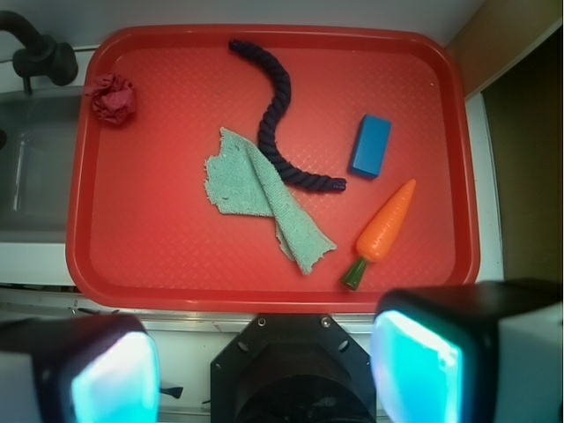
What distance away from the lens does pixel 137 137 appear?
30.6 cm

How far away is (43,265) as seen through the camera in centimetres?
29.9

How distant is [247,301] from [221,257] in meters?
0.051

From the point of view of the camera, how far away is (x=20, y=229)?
0.305 meters

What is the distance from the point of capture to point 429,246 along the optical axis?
29.2cm

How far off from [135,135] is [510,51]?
1.217ft

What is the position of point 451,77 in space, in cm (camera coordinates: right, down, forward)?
(20.1, -15.2, 30.1)

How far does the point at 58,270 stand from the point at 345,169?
322 millimetres

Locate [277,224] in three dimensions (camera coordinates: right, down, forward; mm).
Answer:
(9, 8, 289)

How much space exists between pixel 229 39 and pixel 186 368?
35.2 centimetres

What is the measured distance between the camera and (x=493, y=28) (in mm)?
247

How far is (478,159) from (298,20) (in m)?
0.253

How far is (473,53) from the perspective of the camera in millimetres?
280

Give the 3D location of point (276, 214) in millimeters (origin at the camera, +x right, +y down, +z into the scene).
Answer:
(8, -1, 284)

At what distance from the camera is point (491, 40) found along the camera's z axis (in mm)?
253

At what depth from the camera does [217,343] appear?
11.14 inches

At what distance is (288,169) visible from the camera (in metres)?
0.292

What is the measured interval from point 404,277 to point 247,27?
315 millimetres
